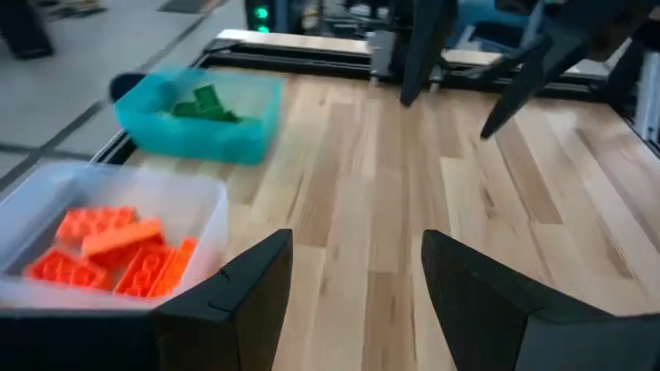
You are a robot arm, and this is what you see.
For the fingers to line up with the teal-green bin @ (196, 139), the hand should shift 7 inches left.
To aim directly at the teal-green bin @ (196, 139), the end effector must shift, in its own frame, down.
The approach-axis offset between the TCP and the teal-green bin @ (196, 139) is 12 inches.
